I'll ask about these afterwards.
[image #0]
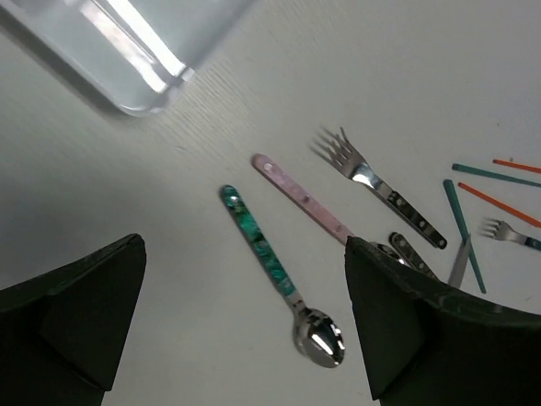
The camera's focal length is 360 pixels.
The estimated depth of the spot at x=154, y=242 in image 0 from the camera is 26.6 centimeters.
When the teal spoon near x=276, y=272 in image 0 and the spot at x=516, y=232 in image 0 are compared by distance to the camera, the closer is the teal spoon near x=276, y=272 in image 0.
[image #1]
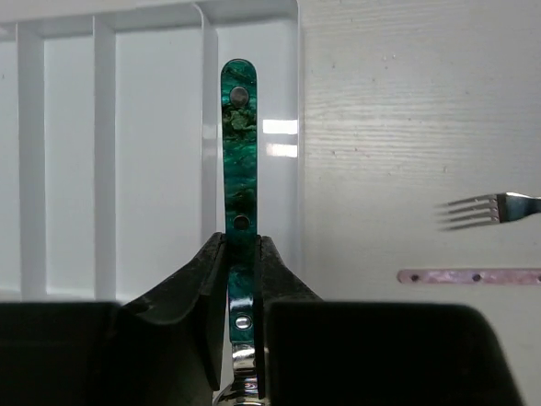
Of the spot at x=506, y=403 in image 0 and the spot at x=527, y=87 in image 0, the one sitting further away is the spot at x=527, y=87 in image 0.
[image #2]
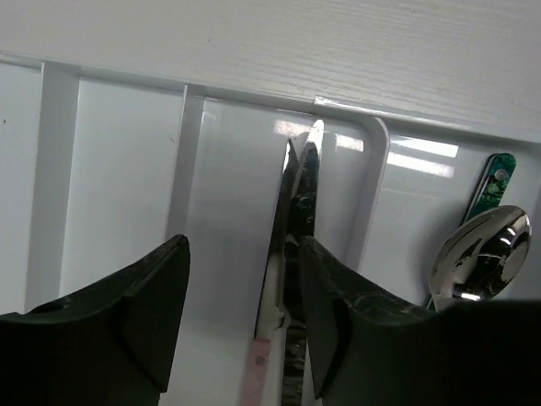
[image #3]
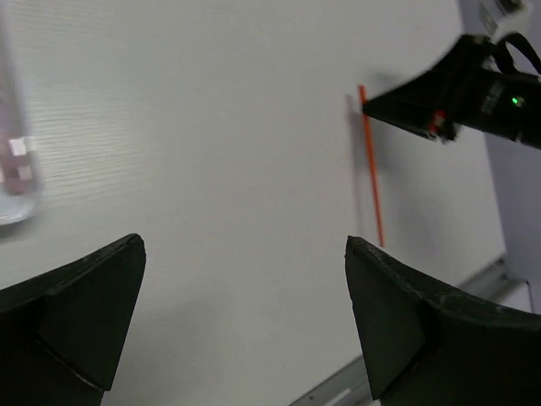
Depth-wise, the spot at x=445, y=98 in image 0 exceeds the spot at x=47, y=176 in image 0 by 13.4 centimeters.
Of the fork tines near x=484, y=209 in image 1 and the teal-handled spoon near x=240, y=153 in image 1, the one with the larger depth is the fork tines.
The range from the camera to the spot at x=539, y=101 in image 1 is 28.7 centimeters.
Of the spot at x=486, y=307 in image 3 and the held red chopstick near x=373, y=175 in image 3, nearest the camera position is the spot at x=486, y=307 in image 3.
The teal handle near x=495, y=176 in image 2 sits 19.5 centimeters from the camera.
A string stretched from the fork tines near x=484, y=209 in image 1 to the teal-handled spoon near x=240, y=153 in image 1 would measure 25.0 centimeters.
